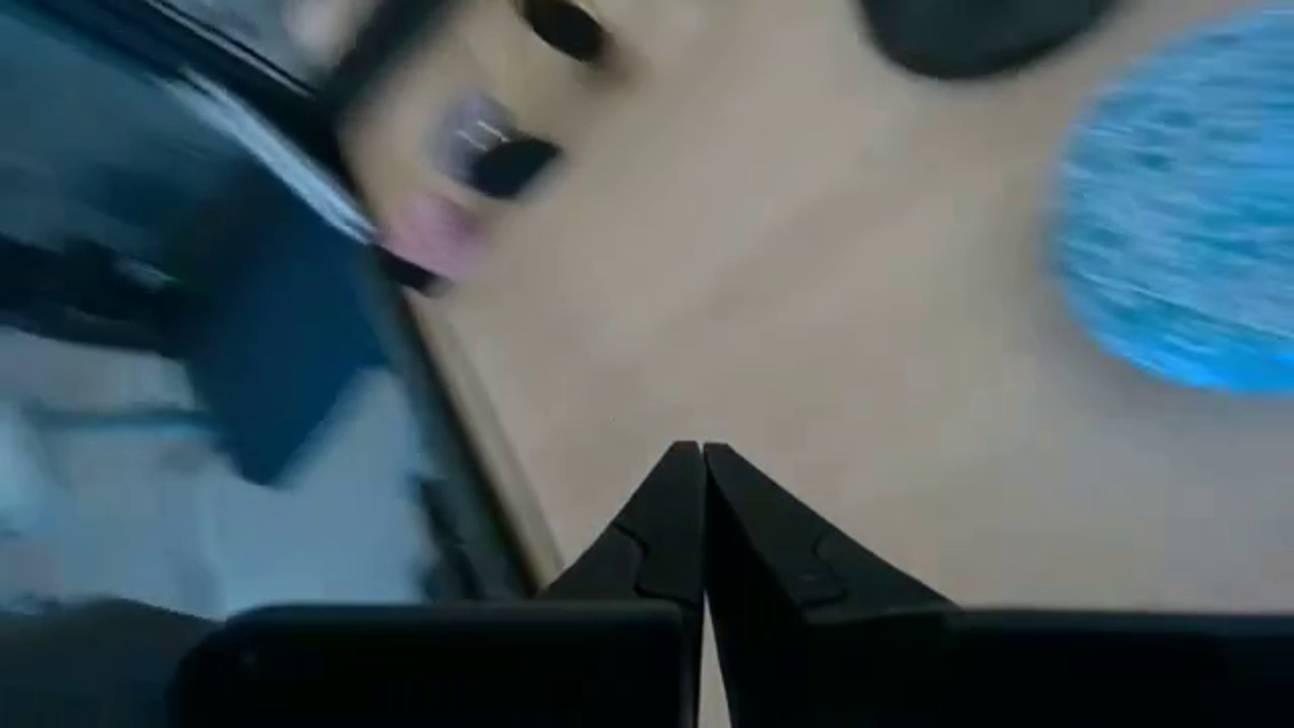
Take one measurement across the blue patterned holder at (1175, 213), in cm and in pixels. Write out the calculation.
Physical size ≈ 5.8 cm
Edge pixels: (1173, 43), (1173, 381)
Apparent size = 381 - 43 = 338 px
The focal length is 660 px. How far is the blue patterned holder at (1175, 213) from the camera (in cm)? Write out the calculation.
Distance = focal length × physical size / apparent size = 660 × 5.8 / 338 = 11.3 cm
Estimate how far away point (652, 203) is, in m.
0.210
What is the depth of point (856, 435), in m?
0.163
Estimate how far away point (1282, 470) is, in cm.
12.3
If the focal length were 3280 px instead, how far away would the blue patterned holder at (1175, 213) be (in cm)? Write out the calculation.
Distance = focal length × physical size / apparent size = 3280 × 5.8 / 338 = 56.3 cm
